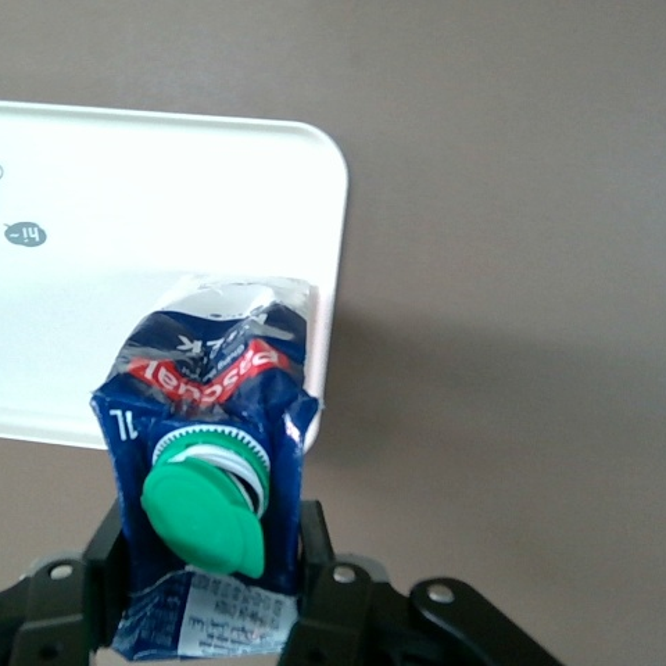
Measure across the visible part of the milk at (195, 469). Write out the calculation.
Real span ≈ 4.7 cm
Opposite edges: (115, 472), (302, 466)
Span in the image = √((302 − 115)² + (472 − 466)²) = 187 px
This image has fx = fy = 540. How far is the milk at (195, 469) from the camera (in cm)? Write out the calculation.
Distance = focal length × real span ÷ span in the image = 540 × 4.7 ÷ 187 = 13.6 cm
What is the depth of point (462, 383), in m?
0.35
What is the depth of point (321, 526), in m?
0.14
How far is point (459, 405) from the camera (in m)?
0.35
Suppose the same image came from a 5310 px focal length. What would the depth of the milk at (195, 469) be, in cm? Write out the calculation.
Distance = focal length × real span ÷ span in the image = 5310 × 4.7 ÷ 187 = 133.5 cm
